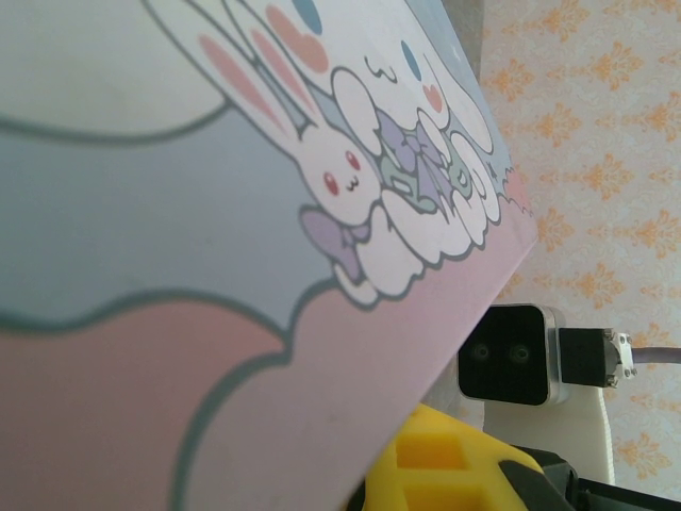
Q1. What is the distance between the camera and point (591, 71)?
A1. 54.7cm.

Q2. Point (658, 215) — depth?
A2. 51.7cm.

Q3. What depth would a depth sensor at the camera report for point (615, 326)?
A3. 54.0cm.

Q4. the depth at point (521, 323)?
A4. 17.7cm.

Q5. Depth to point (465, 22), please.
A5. 48.0cm.

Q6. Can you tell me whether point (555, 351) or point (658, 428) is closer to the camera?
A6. Point (555, 351).

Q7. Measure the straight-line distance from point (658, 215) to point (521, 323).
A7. 47.6cm.

